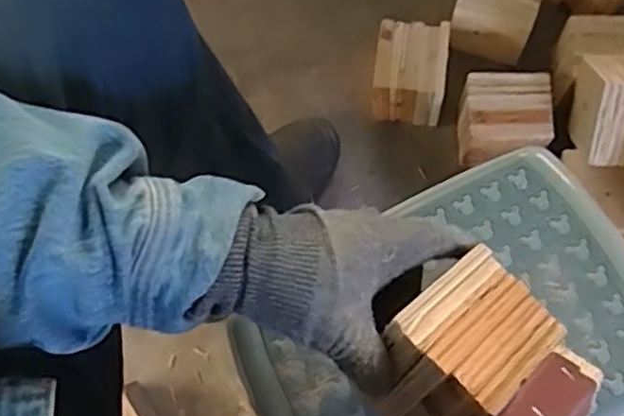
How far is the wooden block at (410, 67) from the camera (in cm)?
85.2
